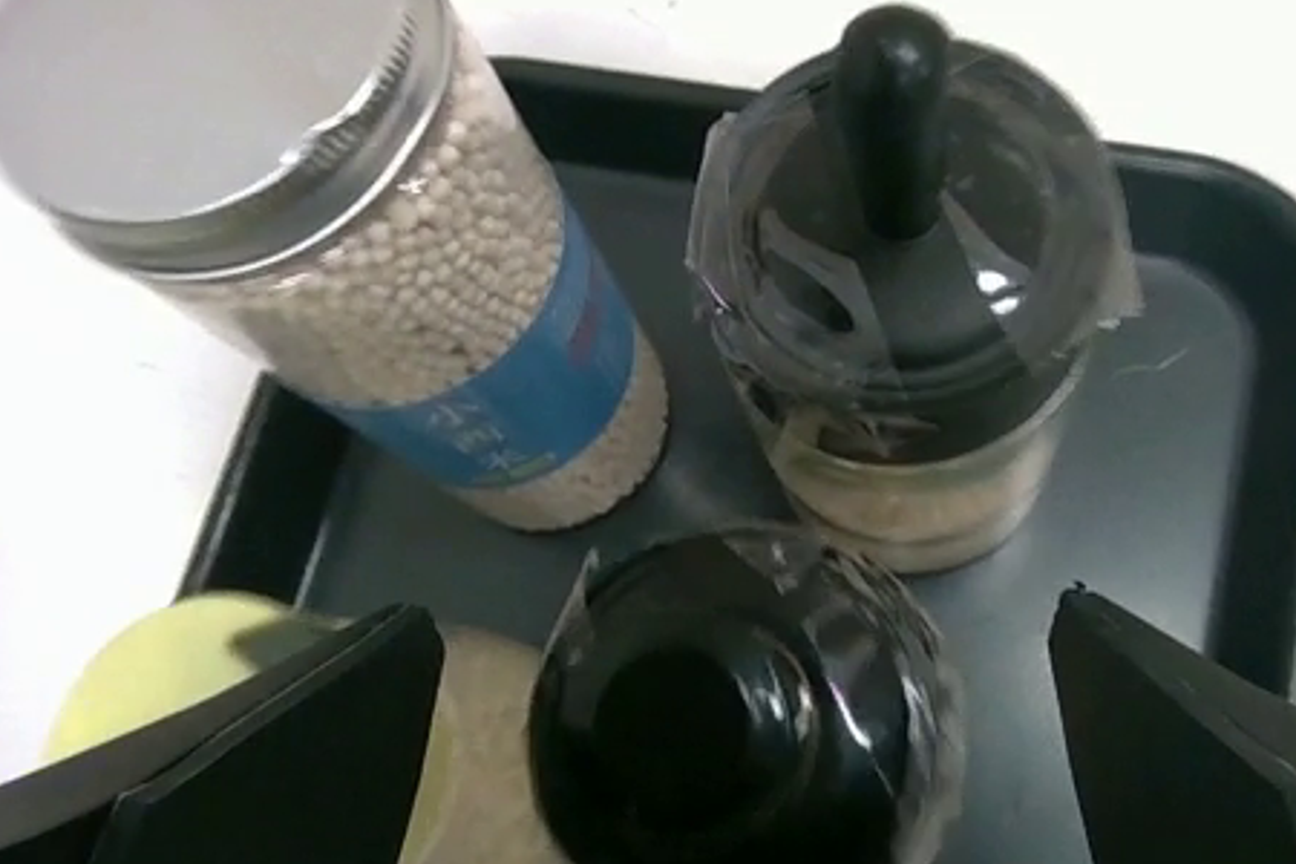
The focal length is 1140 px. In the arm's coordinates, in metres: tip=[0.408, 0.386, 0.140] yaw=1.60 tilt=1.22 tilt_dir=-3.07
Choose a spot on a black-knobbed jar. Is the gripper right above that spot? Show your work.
Black-knobbed jar: at (905, 240)
Going straight down, the gripper lands at: (741, 626)
Error right in the image ≈ 0.025 m
Error up in the image ≈ 0.051 m
Image right, in the arm's axes = (cos(yaw), sin(yaw)) = (cos(1.60), sin(1.60)) = (-0.029, 1.000)
Image up, in the arm's axes = (-sin(yaw), cos(yaw)) = (-1.000, -0.029)
Move = error right × image right + error up × image up = 0.025 × (-0.029, 1.000) + 0.051 × (-1.000, -0.029) = (-0.052, 0.024) m
Goal = tip + move = (0.408, 0.386) + (-0.052, 0.024) = (0.356, 0.410) m
Length of the move = √((-0.052)² + 0.024²) = 0.057 m
Lined up (within 0.02 m)? 0.057 ≥ 0.02, so no
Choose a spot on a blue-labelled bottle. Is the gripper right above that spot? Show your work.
Blue-labelled bottle: at (217, 38)
Going straight down, the gripper lands at: (741, 626)
Error right in the image ≈ -0.055 m
Error up in the image ≈ 0.064 m
Image right, in the arm's axes = (cos(yaw), sin(yaw)) = (cos(1.60), sin(1.60)) = (-0.029, 1.000)
Image up, in the arm's axes = (-sin(yaw), cos(yaw)) = (-1.000, -0.029)
Move = error right × image right + error up × image up = -0.055 × (-0.029, 1.000) + 0.064 × (-1.000, -0.029) = (-0.062, -0.057) m
Goal = tip + move = (0.408, 0.386) + (-0.062, -0.057) = (0.346, 0.329) m
Length of the move = √((-0.062)² + (-0.057)²) = 0.084 m
Lined up (within 0.02 m)? 0.084 ≥ 0.02, so no
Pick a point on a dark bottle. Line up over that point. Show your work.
Dark bottle: at (744, 744)
Going straight down, the gripper lands at: (741, 626)
Error right in the image ≈ 0.003 m
Error up in the image ≈ -0.017 m
Image right, in the arm's axes = (cos(yaw), sin(yaw)) = (cos(1.60), sin(1.60)) = (-0.029, 1.000)
Image up, in the arm's axes = (-sin(yaw), cos(yaw)) = (-1.000, -0.029)
Move = error right × image right + error up × image up = 0.003 × (-0.029, 1.000) + (-0.017) × (-1.000, -0.029) = (0.017, 0.003) m
Goal = tip + move = (0.408, 0.386) + (0.017, 0.003) = (0.425, 0.389) m
Length of the move = √(0.017² + 0.003²) = 0.017 m
Lined up before the move (within 0.02 m)? 0.017 < 0.02, so yes
